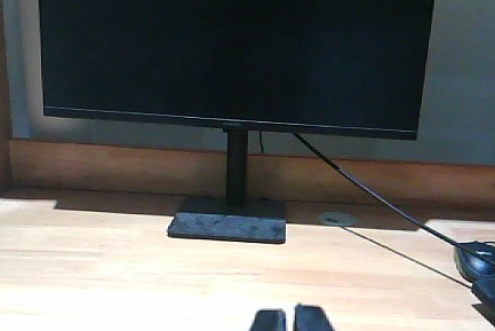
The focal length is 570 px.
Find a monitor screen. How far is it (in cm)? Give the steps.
Pixel: (232, 37)
Edge pixels: (41, 44), (428, 44)
Span in pixels = 428 − 41 = 387 px
Real span ≈ 53.7 cm
Distance from the camera = focal length × real span ÷ span in pixels = 570 × 53.7 ÷ 387 = 79.1 cm
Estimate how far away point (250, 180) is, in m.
0.983
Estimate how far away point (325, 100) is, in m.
0.813
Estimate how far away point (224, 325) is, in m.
0.594
